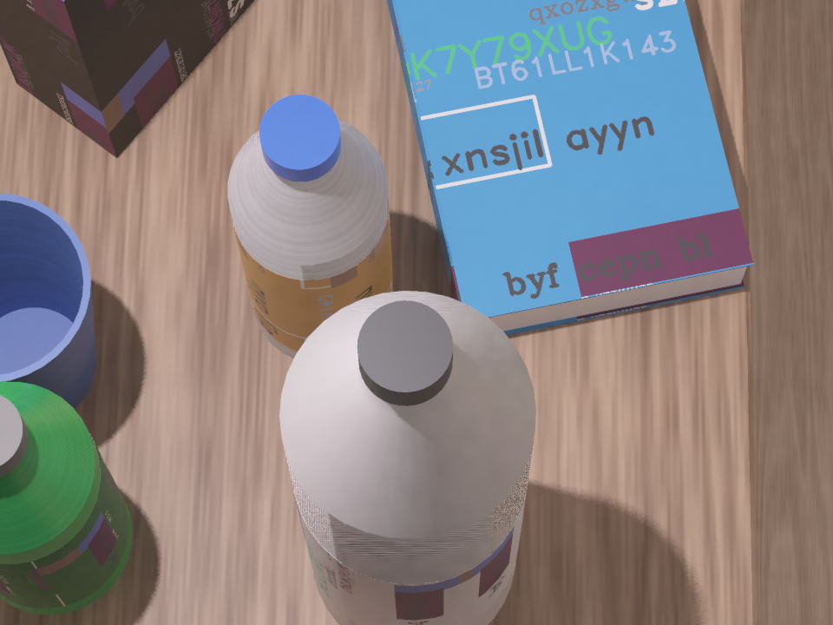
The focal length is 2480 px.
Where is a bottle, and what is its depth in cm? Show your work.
Pixel: (309, 219)
Edge pixels: (237, 239), (388, 204)
Apparent size = √((388 − 237)² + (239 − 204)²) = 155 px
True size ≈ 6.1 cm
Distance = focal length × true size ÷ apparent size = 2480 × 6.1 ÷ 155 = 97.6 cm
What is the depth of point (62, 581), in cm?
100.8
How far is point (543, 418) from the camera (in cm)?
108.8
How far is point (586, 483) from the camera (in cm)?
107.9
